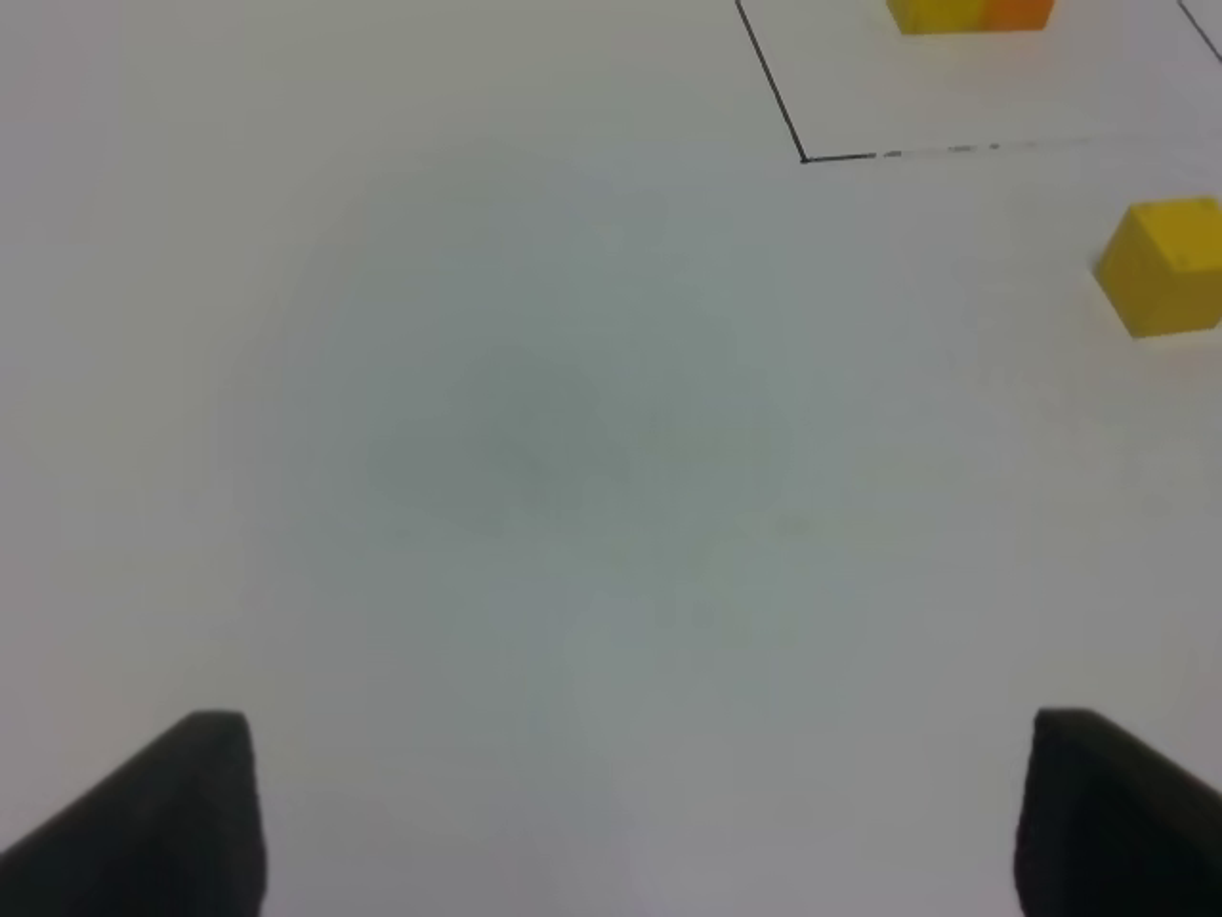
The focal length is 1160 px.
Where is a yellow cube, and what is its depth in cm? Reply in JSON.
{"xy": [1159, 268], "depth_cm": 43.8}
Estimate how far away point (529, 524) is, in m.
0.395
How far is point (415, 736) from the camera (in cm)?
35.0
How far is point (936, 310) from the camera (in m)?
0.456
